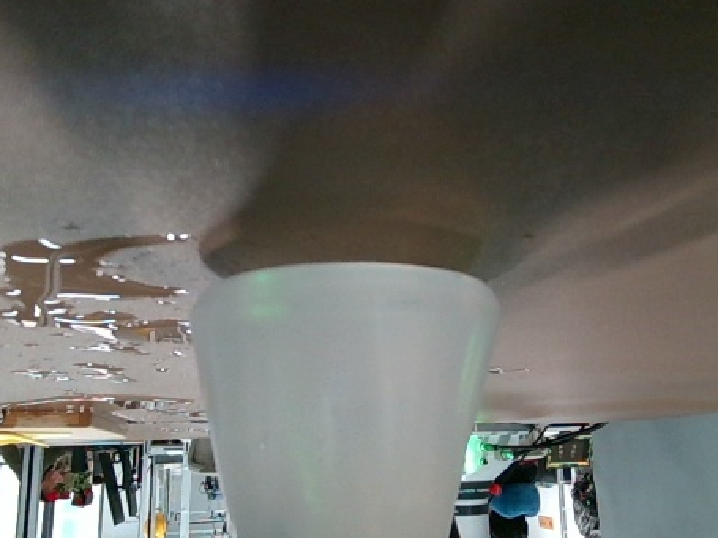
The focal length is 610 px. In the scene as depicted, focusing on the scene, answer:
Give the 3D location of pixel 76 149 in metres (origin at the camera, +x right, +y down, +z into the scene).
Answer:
(-0.038, -0.016, 0.086)

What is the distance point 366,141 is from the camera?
0.085 m

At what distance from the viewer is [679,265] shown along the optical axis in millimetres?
140

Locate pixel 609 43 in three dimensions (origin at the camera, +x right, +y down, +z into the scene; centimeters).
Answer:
(2.7, -2.4, 6.5)

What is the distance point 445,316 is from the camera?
4.66 inches

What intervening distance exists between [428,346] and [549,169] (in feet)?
0.134

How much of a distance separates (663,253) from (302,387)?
0.279ft

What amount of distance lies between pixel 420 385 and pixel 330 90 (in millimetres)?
61

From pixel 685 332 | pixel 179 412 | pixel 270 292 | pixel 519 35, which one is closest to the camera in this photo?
pixel 519 35

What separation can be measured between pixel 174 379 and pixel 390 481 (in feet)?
0.804

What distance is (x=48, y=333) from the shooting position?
0.208 meters

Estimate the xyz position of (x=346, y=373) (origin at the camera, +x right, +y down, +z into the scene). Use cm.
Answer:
(-0.2, 1.9, 11.1)

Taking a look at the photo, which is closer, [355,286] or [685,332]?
[355,286]

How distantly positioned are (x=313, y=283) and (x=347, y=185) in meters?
0.022

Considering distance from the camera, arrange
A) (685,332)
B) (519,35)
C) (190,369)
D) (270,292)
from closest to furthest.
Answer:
1. (519,35)
2. (270,292)
3. (685,332)
4. (190,369)

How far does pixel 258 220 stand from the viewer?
0.112 metres

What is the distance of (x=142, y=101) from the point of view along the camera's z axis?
7.5 cm

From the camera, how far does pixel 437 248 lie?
0.414 feet

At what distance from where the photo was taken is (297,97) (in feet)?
0.246

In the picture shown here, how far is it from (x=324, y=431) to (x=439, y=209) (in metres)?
0.045

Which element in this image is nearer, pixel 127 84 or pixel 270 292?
pixel 127 84

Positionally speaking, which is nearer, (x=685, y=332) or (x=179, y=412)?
(x=685, y=332)

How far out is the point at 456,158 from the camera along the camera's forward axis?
9.0 centimetres
